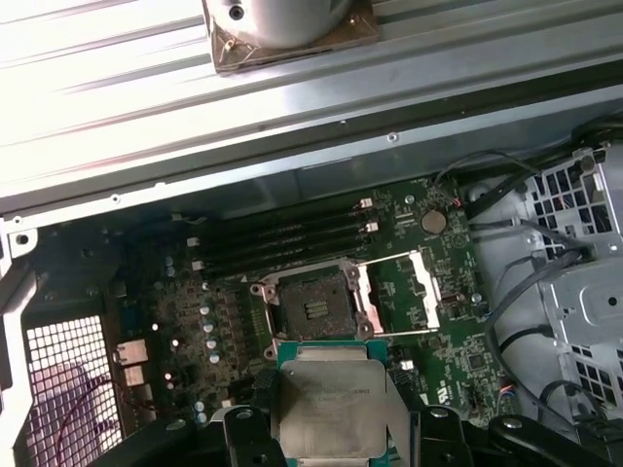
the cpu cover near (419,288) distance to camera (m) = 0.328
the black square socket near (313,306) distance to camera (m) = 0.325
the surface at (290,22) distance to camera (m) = 0.333
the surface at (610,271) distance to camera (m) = 0.245
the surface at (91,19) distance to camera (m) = 0.382
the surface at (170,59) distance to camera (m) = 0.377
